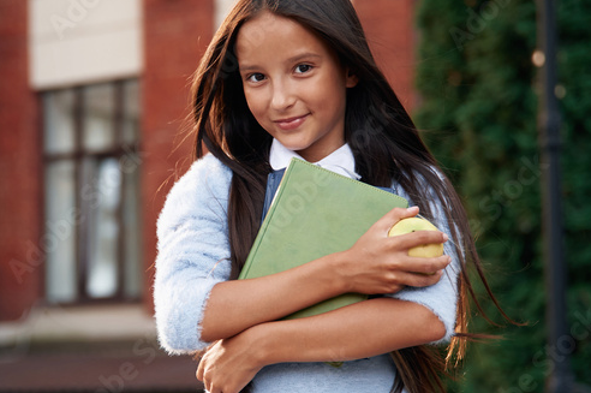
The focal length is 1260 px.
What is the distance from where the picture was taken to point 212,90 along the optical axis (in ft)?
7.68

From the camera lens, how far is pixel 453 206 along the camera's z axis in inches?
89.8

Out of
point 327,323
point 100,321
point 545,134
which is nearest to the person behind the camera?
point 327,323

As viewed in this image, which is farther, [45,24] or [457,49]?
[45,24]

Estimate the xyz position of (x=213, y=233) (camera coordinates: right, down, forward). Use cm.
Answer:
(-14, 7, 221)

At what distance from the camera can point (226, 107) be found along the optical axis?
7.78 feet

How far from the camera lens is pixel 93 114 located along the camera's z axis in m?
14.2

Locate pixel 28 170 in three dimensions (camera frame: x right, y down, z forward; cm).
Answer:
(-308, -31, 1430)

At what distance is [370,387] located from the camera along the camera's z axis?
7.06 feet

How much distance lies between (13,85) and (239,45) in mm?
12520

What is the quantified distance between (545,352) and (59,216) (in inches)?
306

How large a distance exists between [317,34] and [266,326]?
51 cm

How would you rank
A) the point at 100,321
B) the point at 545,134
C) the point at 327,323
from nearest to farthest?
the point at 327,323 < the point at 545,134 < the point at 100,321

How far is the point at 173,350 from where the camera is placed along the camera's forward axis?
7.03ft

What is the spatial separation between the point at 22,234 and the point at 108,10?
2758mm

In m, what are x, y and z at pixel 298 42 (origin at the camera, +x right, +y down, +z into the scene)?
(0.00, -0.27, 2.18)

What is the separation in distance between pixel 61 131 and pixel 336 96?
12.4 meters

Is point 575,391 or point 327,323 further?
point 575,391

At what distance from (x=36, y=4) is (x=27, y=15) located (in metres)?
0.17

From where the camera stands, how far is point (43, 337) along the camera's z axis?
14.1m

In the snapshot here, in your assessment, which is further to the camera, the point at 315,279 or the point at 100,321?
the point at 100,321

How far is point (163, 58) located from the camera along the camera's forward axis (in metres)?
13.6

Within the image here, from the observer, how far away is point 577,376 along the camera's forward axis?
25.9 feet
